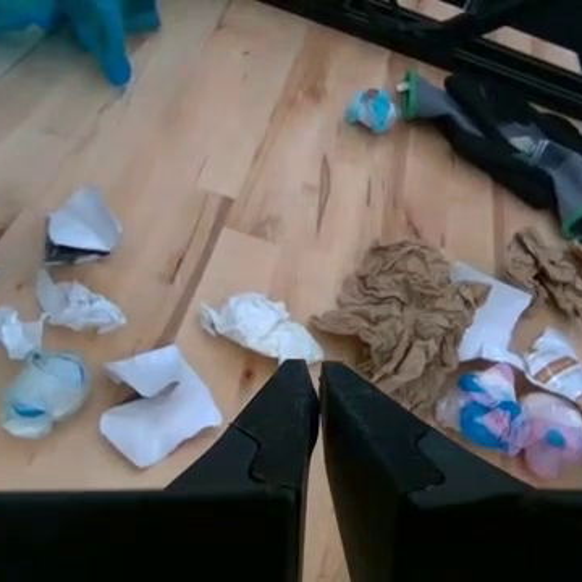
Q: If the scattered trash at <44, 396> started tipping sideways toward the white tissue wad at <147, 425>, which side of the scattered trash at <44, 396>, left or right as the camera sees it, would need a brace?
A: right
Q: Is the white tissue wad at <147, 425> most distant from the right or left edge of the photo?
A: right
Q: Would the scattered trash at <44, 396> appear on the left or right if this photo were shown mirrored?
A: right
